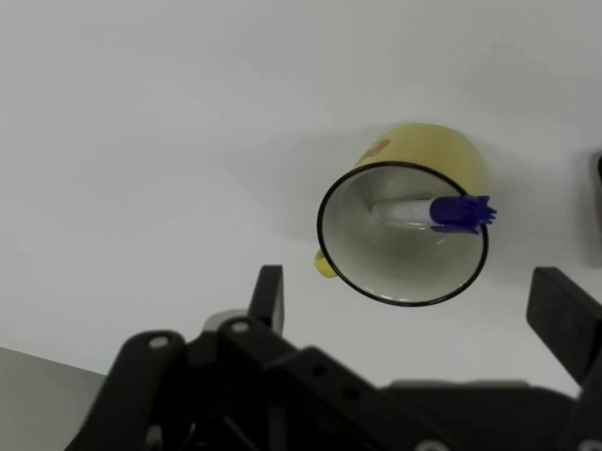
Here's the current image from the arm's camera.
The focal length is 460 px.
Comparing how far the white marker at (x=434, y=214) and the barrel at (x=405, y=212) are from the camera, the farther is the barrel.
Out of the spot at pixel (x=427, y=374) and the spot at pixel (x=51, y=424), the one further from the camera is the spot at pixel (x=51, y=424).
From the viewpoint of this photo, the spot at pixel (x=567, y=399) is 4 in away.
